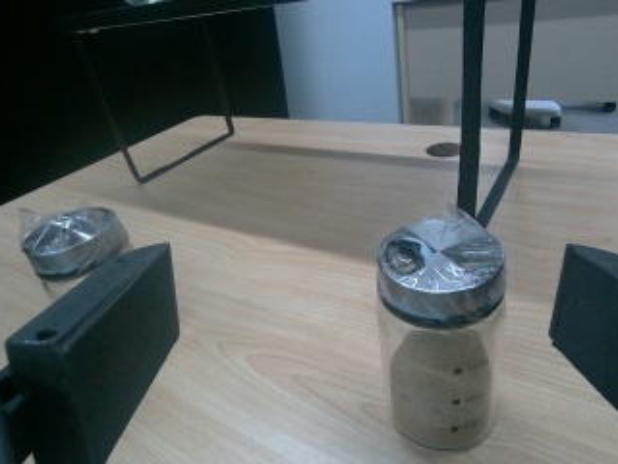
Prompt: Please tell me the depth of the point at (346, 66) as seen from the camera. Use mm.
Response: 1863mm

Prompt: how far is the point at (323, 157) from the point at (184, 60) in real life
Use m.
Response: 1.164m

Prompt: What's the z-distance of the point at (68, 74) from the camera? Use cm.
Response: 129.8cm

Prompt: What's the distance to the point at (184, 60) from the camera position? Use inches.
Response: 61.9in

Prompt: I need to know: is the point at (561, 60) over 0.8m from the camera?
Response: yes

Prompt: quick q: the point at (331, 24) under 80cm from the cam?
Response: no

